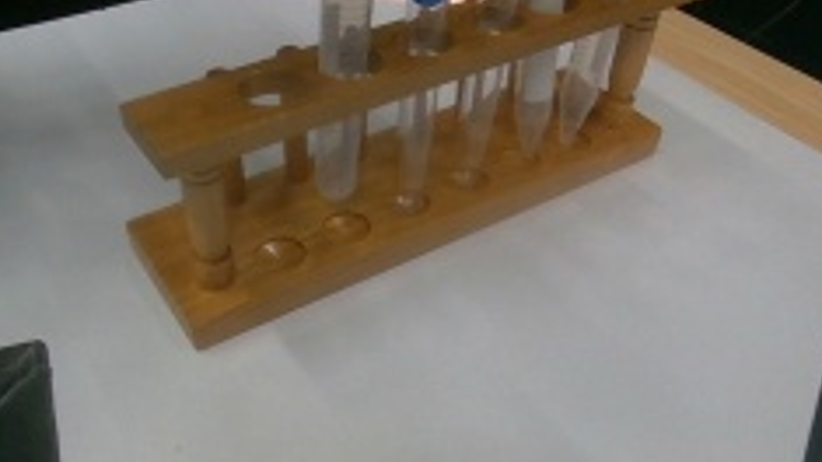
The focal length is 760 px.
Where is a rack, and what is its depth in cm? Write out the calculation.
Position in the image: (253, 250)
Opposite edges: (134, 237), (651, 31)
Span in pixels = sqrt((651 - 134)**2 + (237 - 31)**2) = 557 px
True span ~ 23.3 cm
Depth = focal length * true span / span in pixels = 760 * 23.3 / 557 = 31.8 cm
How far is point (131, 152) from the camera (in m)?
0.37
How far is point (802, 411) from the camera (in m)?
0.26
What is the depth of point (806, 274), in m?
0.31
